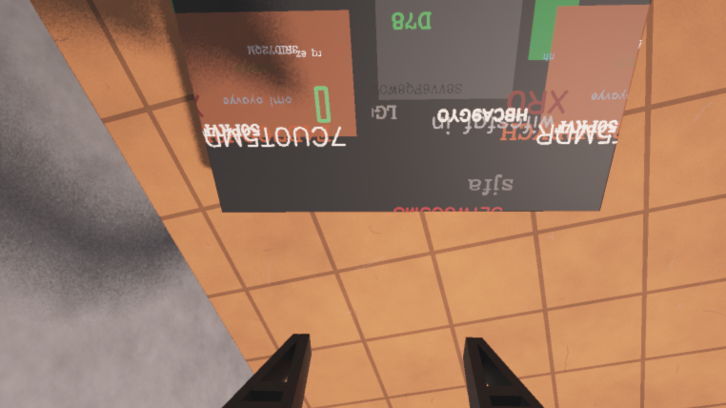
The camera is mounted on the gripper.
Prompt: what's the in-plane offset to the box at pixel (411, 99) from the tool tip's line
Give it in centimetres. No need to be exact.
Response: 1 centimetre to the right and 3 centimetres up, then it's aligned.

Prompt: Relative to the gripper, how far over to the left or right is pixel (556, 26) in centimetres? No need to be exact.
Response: It comes to 6 centimetres to the right.

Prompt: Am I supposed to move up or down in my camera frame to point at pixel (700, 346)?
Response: Head down to aim at pixel (700, 346).

